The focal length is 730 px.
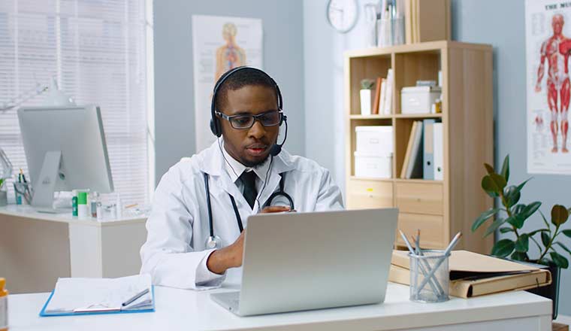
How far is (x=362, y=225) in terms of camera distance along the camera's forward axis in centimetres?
150

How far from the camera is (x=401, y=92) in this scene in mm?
4223

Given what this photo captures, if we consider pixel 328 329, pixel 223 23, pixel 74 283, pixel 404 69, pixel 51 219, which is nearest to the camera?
pixel 328 329

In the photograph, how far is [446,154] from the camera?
3.92 metres

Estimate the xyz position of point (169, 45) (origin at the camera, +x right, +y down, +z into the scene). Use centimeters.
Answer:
(-79, -82, 498)

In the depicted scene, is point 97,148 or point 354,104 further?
point 354,104

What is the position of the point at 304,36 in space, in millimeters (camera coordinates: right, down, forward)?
(145, -978, 5551)

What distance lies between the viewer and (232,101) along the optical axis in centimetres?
205

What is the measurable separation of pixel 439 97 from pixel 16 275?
252 cm

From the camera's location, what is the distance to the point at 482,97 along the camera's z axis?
159 inches

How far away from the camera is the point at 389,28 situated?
4.21 m

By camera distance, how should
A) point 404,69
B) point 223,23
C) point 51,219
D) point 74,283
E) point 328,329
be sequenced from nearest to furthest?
point 328,329, point 74,283, point 51,219, point 404,69, point 223,23

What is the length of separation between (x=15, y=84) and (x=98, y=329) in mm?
3507

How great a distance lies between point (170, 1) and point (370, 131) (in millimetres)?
1698

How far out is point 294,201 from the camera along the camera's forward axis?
87.9 inches

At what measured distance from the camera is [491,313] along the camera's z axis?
1.58m

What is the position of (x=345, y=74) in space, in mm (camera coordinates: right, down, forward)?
(370, -554, 4477)

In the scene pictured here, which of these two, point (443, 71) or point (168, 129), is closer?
point (443, 71)

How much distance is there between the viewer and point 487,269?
1726mm

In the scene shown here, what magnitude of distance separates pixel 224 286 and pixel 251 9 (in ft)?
12.3

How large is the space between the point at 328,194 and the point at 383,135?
2.07 m

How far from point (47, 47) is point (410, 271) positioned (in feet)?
12.0

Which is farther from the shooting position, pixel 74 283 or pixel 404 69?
pixel 404 69
